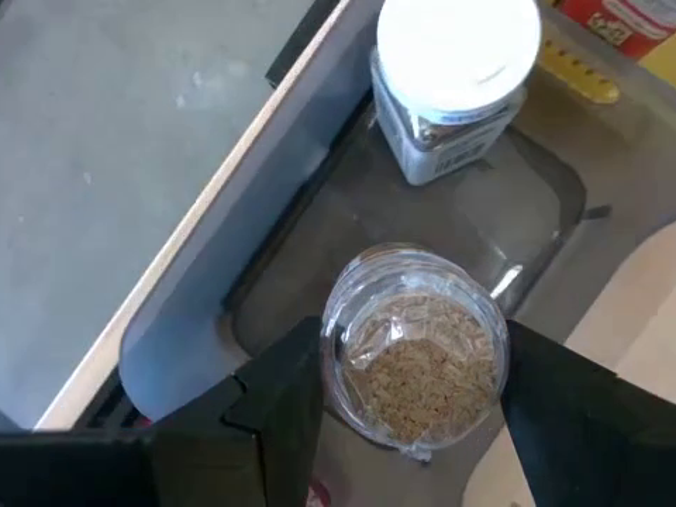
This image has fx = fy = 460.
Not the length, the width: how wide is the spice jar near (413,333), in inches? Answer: 1.5 inches
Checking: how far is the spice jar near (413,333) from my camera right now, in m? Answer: 0.085 metres
